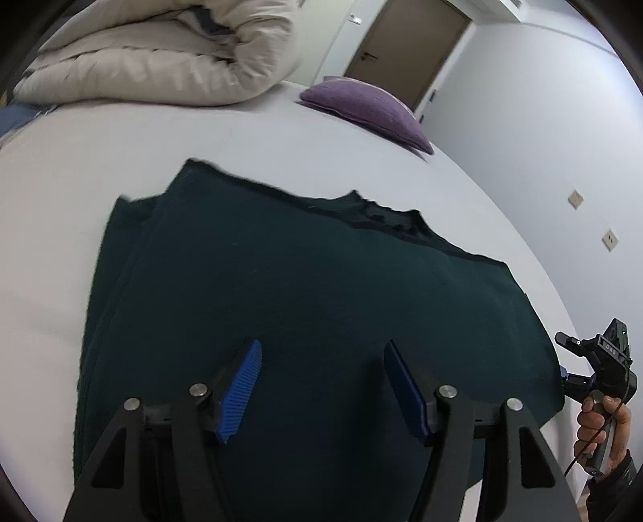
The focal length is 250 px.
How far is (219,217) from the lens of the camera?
0.166m

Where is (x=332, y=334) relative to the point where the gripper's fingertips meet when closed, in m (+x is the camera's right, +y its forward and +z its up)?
(0.006, 0.010, 0.002)

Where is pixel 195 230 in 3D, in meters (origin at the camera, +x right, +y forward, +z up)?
(-0.087, 0.150, 0.032)

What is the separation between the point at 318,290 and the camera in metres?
0.159

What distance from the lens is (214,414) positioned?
0.200 ft

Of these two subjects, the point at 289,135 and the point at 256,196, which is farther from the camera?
the point at 289,135

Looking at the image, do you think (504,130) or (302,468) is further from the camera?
(504,130)

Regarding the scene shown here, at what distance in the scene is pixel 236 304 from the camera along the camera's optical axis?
0.131 meters

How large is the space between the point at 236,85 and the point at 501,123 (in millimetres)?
1954

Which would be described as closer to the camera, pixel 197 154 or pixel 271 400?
pixel 271 400

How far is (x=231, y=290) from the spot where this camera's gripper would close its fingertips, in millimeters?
59

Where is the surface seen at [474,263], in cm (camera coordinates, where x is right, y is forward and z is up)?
(20.4, 28.5, 1.9)

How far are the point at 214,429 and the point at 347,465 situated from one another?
0.219ft

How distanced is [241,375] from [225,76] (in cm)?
46.1

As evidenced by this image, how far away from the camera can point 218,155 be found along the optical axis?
9.46 inches

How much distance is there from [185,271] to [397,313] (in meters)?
0.144

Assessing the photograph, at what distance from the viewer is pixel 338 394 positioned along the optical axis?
0.367ft

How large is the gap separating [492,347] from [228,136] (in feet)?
1.325

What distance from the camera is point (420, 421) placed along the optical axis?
6.2 cm

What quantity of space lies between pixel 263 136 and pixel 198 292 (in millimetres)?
292

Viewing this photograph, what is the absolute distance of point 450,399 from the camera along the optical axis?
0.066 metres

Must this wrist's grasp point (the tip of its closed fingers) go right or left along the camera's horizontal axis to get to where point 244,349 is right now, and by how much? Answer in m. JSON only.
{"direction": "left", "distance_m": 0.032}

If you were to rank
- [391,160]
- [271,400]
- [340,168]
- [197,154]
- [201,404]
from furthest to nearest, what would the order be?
[391,160] → [340,168] → [197,154] → [271,400] → [201,404]

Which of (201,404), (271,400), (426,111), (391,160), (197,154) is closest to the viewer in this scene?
(201,404)

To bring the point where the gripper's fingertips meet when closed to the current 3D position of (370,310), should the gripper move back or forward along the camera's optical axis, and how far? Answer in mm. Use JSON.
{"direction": "forward", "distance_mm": 34}

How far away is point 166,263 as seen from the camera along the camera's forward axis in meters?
0.126

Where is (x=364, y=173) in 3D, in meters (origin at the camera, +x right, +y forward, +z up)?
(0.066, 0.359, 0.163)
